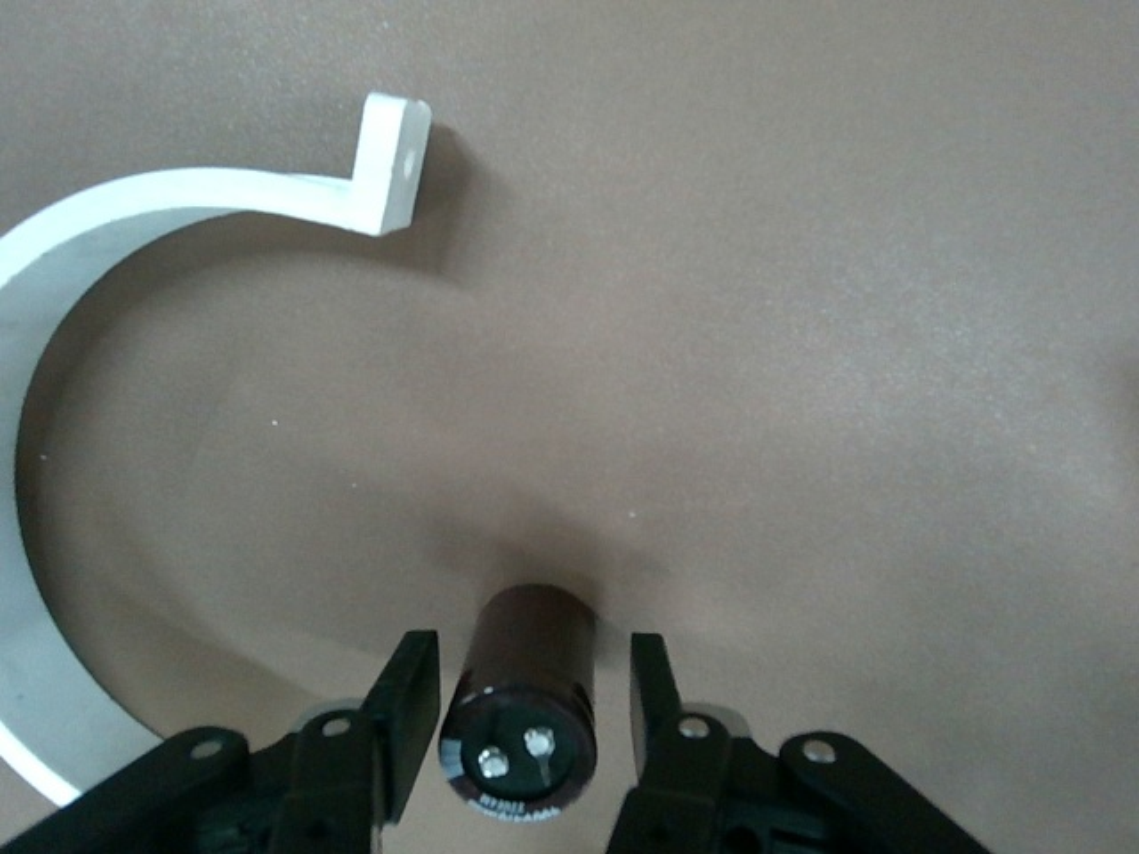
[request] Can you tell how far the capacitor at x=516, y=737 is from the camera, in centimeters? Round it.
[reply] around 13 centimeters
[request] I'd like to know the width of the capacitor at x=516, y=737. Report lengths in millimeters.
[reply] around 26 millimeters
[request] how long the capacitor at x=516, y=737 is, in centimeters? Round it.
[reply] around 5 centimeters
